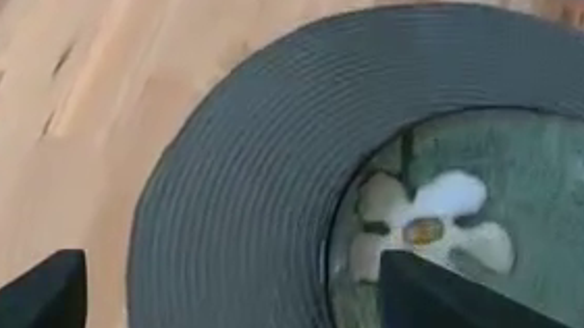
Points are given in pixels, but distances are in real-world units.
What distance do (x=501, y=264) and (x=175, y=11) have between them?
0.260m

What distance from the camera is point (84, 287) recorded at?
0.100 m

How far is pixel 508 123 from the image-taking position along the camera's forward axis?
0.401 m

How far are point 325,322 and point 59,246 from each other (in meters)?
0.151

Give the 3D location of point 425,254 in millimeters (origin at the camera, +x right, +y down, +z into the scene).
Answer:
(67, 47, 371)

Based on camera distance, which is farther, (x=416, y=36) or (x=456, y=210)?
(x=416, y=36)

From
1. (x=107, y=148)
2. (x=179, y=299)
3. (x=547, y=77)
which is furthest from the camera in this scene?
(x=547, y=77)

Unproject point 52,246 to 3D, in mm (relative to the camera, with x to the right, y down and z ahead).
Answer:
(-135, 46, 363)

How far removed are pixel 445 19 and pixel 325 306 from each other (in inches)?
8.63

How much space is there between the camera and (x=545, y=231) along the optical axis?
385 mm

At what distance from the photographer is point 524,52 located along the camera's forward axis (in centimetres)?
45.9

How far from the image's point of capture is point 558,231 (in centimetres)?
38.6

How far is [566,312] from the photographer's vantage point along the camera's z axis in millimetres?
363

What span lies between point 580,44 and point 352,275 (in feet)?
0.763

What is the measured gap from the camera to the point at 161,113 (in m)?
0.416

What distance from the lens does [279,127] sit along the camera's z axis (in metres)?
0.414

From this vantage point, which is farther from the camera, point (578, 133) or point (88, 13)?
point (88, 13)

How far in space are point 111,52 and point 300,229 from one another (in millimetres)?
176

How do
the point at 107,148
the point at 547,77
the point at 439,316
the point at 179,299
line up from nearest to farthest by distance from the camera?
the point at 439,316 < the point at 179,299 < the point at 107,148 < the point at 547,77

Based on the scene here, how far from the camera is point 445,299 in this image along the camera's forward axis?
9.0cm

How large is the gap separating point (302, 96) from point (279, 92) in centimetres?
1.4

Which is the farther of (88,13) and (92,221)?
(88,13)

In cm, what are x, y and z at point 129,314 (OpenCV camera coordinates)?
(-8.6, 8.0, 34.6)
